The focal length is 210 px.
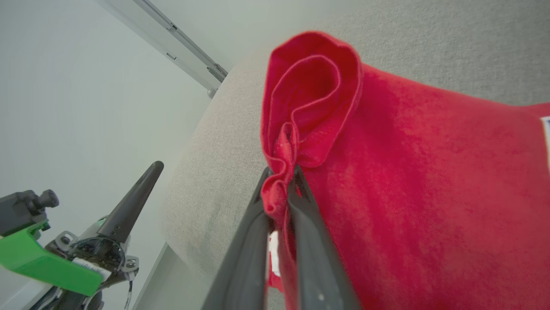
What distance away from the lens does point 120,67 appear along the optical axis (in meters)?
0.822

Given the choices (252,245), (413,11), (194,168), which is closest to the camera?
(252,245)

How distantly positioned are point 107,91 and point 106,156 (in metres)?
0.257

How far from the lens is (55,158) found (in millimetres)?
715

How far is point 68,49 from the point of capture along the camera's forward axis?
69.4cm

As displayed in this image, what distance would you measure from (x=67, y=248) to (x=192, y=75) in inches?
41.17

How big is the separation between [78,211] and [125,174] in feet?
0.644

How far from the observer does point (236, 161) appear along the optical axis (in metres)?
0.326

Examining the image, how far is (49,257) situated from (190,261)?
0.602 feet

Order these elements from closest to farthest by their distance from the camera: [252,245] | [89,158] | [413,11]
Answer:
[252,245], [413,11], [89,158]

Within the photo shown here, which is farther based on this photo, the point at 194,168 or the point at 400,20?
the point at 194,168

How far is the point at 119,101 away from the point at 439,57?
1025mm

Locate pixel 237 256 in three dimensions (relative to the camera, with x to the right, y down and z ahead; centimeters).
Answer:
(-1.1, 3.0, 6.1)

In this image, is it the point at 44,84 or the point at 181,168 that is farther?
the point at 44,84

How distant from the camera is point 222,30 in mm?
946

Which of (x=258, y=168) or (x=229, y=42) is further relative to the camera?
(x=229, y=42)

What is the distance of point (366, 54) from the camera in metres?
0.260

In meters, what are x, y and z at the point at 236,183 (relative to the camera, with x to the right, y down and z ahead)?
(-0.054, 0.043, 0.304)

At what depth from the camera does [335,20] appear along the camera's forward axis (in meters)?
0.361

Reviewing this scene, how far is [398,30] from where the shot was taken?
24.9 cm

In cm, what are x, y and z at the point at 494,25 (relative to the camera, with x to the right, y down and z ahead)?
(19.8, -11.5, 17.7)

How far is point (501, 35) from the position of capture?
16.9 cm

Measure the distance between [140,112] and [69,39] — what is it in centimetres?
32.8
